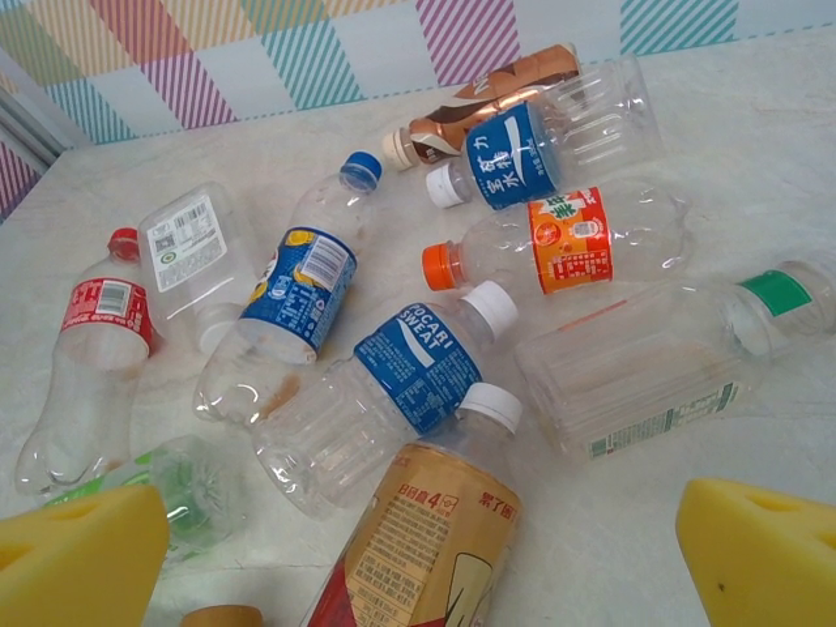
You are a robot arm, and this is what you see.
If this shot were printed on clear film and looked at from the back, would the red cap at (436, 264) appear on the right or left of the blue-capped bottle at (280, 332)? left
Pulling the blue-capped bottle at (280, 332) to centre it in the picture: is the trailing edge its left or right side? left
